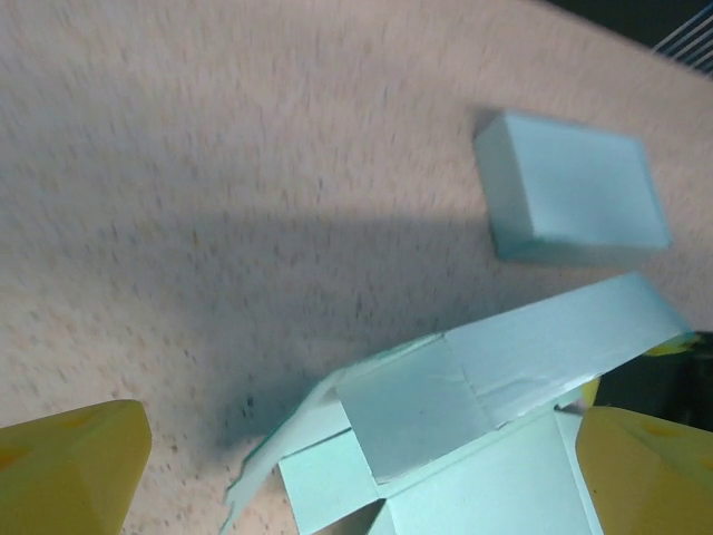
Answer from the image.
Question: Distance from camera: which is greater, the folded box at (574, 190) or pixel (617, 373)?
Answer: the folded box at (574, 190)

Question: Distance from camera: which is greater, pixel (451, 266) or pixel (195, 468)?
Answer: pixel (451, 266)

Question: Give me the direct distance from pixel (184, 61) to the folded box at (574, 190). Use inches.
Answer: 11.2 inches

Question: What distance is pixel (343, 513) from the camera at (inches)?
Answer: 8.3 inches

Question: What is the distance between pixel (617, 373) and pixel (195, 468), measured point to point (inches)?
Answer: 8.7 inches

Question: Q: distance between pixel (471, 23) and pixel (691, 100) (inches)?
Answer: 13.2 inches

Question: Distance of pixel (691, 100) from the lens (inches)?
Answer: 21.0 inches

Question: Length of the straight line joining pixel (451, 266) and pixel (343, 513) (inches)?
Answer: 6.7 inches

